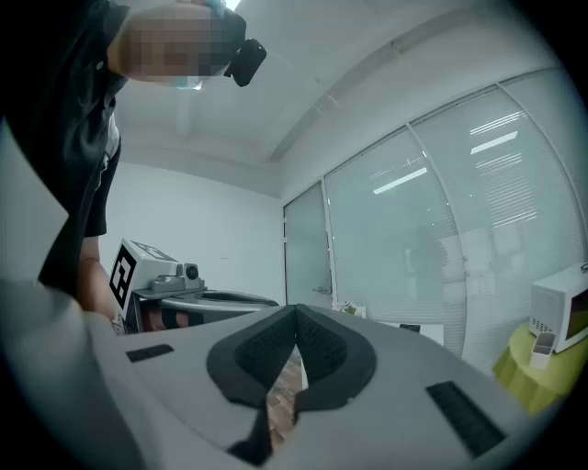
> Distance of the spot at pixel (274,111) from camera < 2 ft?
No
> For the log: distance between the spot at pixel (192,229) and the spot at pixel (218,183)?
I'd say 2.5 ft.
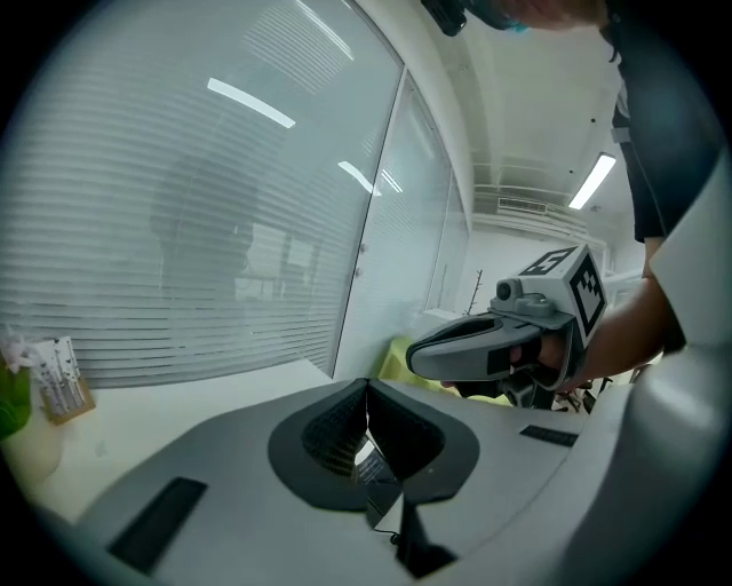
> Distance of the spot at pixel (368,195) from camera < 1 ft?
No
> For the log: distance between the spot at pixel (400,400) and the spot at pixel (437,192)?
I'd say 4.6 ft.
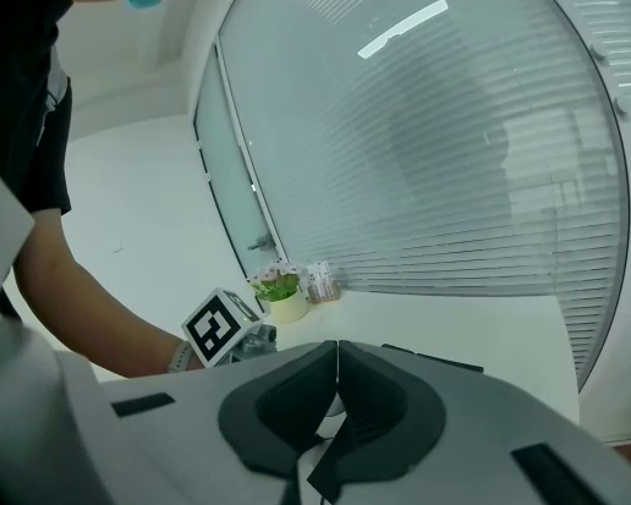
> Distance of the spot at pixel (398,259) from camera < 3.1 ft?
Yes
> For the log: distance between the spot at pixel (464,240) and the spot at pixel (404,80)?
I'd say 1.1 ft.
